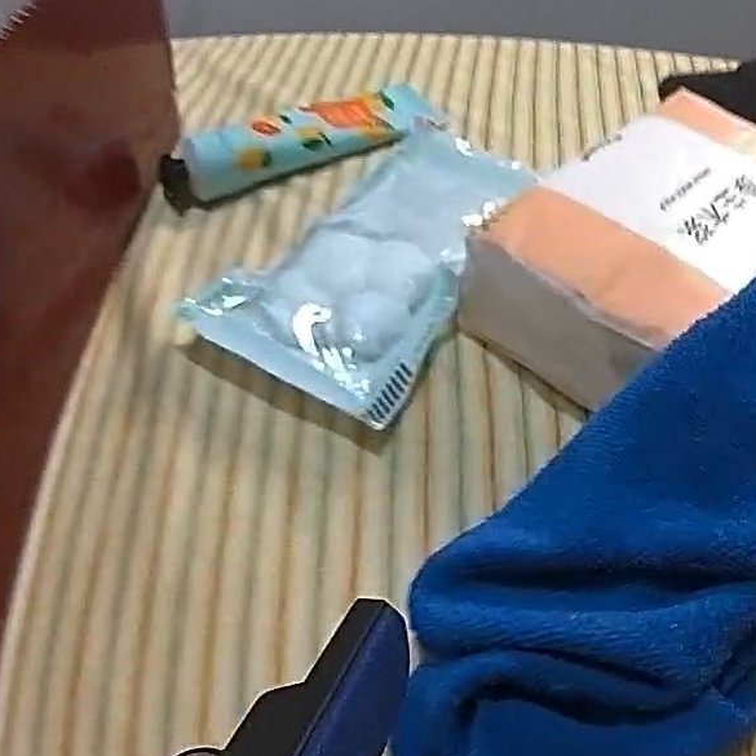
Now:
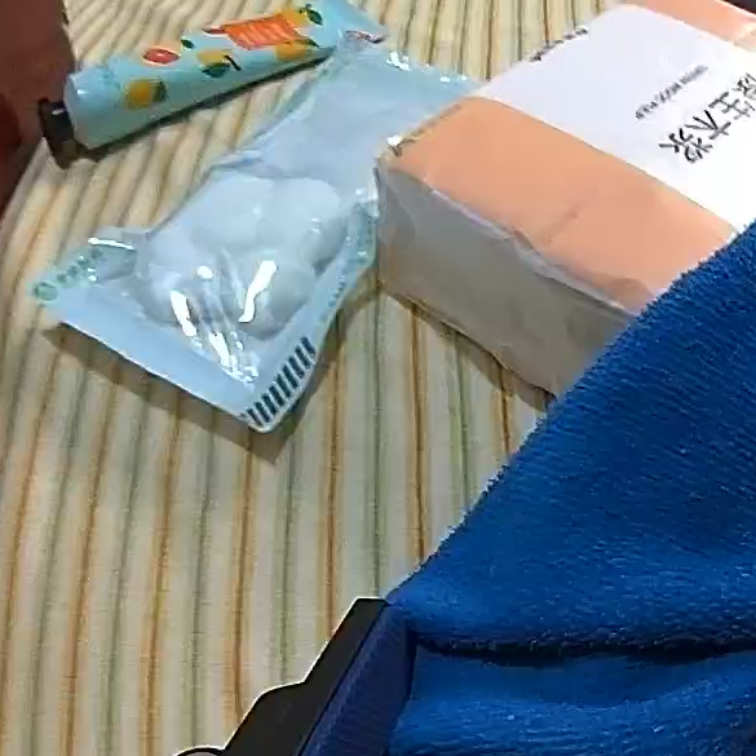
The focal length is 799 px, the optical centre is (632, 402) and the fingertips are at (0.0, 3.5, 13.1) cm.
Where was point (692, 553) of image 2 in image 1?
[697, 509]
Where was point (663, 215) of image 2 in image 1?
[680, 281]
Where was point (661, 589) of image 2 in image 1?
[676, 531]
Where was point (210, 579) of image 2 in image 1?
[329, 536]
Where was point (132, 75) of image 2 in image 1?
[244, 143]
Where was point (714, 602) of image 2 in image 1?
[712, 543]
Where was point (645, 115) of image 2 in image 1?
[667, 207]
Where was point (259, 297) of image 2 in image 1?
[366, 330]
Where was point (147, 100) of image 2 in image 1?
[256, 164]
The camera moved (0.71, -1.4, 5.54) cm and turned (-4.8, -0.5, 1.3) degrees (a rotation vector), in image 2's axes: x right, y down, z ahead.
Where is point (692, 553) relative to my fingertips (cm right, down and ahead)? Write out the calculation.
Match in image 1: (697, 509)
Lens distortion: small
Without the rotation = (697, 509) rotated by (4.8, 0.5, -1.3) degrees = (705, 440)
Shift in y = 440 - 553 = -113 px
Pixels from centre = 440 - 402 = 38 px
Depth = (focal length × move down - pixels from centre × move ahead) / shift = (799 × (-1.4) - 38 × 5.54) / (-113) = (-1118.6 - 210.52) / (-113) = -1329.12 / (-113) = 11.8 cm
Right of the camera = (x - centre x) × depth / focal length = (692 - 632) × 11.8 / 799 = 0.9 cm
Down from the camera = (y - centre y) × depth / focal length = (553 - 402) × 11.8 / 799 = 2.2 cm
From the fingertips = (right, down, depth) - fingertips = (0.9, 2.2, 11.8) - (0.0, 3.5, 13.1) = (0.9, -1.3, -1.3) cm
Between the fingers? maybe
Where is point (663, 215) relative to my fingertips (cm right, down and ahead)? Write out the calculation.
Match in image 1: (680, 281)
Lens distortion: small
Without the rotation = (680, 281) rotated by (4.8, 0.5, -1.3) degrees = (684, 210)
Shift in x = 684 - 663 = 21 px
Pixels from centre = 684 - 632 = 52 px
Depth = (focal length × move right - pixels from centre × move ahead) / shift = (799 × 0.71 - 52 × 5.54) / 21 = (567.29 - 288.08) / 21 = 279.21 / 21 = 13.3 cm
Right of the camera = (x - centre x) × depth / focal length = (663 - 632) × 13.3 / 799 = 0.5 cm
Down from the camera = (y - centre y) × depth / focal length = (215 - 402) × 13.3 / 799 = -3.1 cm
From the fingertips = (right, down, depth) - fingertips = (0.5, -3.1, 13.3) - (0.0, 3.5, 13.1) = (0.5, -6.6, 0.2) cm
Between the fingers? no
